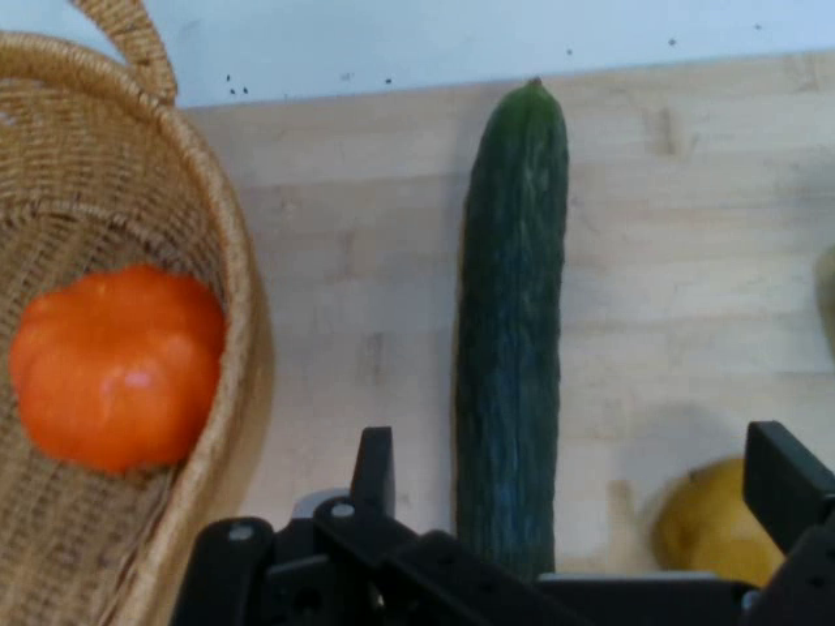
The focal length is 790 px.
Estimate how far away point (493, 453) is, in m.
0.275
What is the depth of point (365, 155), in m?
0.370
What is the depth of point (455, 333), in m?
0.333
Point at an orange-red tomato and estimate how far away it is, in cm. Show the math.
Location: (119, 367)
Opposite edges: (97, 471), (131, 265)
Span in pixels = √((131 − 97)² + (471 − 265)²) = 209 px
True span ≈ 7.8 cm
Depth = focal length × true span / span in pixels = 790 × 7.8 / 209 = 29.5 cm
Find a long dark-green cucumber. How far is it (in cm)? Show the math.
Location: (509, 354)
Opposite edges: (458, 326), (559, 330)
Span in pixels = √((559 − 458)² + (330 − 326)²) = 101 px
True span ≈ 3.8 cm
Depth = focal length × true span / span in pixels = 790 × 3.8 / 101 = 29.7 cm
